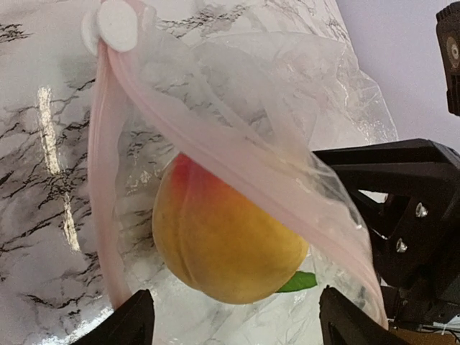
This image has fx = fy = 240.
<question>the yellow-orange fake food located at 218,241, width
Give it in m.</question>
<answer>0.068m</answer>
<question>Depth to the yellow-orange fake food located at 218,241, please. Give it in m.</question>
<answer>0.090m</answer>
